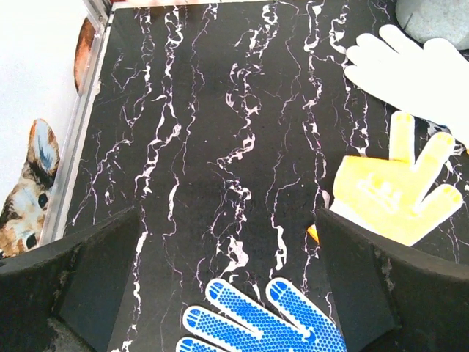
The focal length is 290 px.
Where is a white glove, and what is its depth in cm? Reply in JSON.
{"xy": [423, 82], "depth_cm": 38.6}
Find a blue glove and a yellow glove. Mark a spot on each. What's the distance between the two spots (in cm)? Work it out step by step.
Blue glove: pixel (259, 331), depth ≈ 31.6 cm
Yellow glove: pixel (379, 193), depth ≈ 32.8 cm
Difference across the image ≈ 20.6 cm
Depth difference = 32.8 - 31.6 = 1.2 cm
Distance = √(difference across the image² + depth difference²) = √(20.6² + 1.2²) = 20.6 cm
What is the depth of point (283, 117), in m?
0.403
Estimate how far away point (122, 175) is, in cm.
40.2
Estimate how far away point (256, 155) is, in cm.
38.9
